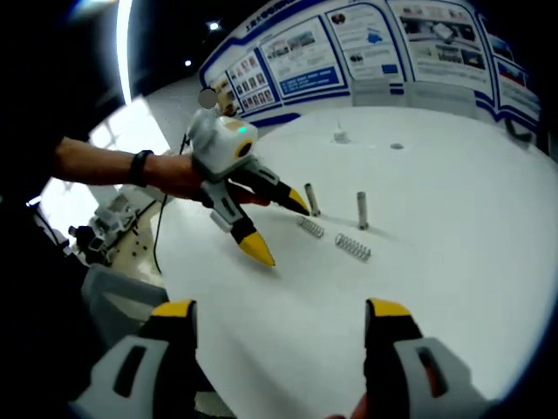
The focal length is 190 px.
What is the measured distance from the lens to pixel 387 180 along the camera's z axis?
0.30m

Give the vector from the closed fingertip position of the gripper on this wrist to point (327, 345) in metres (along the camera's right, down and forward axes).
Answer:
(0.041, 0.068, 0.021)

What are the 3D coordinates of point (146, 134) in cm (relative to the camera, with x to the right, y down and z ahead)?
(-307.1, -184.8, 301.0)

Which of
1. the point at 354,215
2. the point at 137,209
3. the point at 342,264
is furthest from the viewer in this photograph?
the point at 137,209

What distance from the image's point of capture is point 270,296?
0.21 metres

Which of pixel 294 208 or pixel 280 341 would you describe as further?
pixel 294 208

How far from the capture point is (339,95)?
188.6 cm

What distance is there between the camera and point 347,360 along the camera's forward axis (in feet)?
0.41

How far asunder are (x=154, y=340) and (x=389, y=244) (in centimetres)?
25.2

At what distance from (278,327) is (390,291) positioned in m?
0.13

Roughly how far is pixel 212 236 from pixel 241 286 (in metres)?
0.16

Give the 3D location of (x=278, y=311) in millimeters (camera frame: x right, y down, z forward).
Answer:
(-4, 112, 196)

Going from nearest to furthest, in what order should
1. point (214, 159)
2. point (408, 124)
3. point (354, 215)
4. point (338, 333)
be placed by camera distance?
point (338, 333), point (214, 159), point (354, 215), point (408, 124)

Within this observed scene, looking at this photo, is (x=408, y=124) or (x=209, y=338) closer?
(x=209, y=338)

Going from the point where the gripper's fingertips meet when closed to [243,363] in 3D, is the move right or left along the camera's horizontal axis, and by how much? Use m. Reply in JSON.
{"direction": "left", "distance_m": 0.047}

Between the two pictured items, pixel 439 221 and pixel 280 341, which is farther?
pixel 439 221

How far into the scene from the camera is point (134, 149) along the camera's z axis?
291.0cm

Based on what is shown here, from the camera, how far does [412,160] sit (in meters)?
0.32

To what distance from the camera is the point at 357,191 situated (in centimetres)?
31.1

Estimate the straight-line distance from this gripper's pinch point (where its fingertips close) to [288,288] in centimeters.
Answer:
9.6

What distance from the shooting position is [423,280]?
0.15 meters

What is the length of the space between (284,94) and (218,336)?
304.3 centimetres

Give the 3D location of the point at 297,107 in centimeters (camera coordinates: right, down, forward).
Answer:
(24.2, -167.9, 247.5)

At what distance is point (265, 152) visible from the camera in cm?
66.4

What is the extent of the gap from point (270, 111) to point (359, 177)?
3129mm

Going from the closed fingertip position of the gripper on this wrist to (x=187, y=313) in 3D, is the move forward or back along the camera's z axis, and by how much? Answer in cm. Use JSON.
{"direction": "back", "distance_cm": 3.9}

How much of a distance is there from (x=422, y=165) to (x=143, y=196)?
470.6 cm
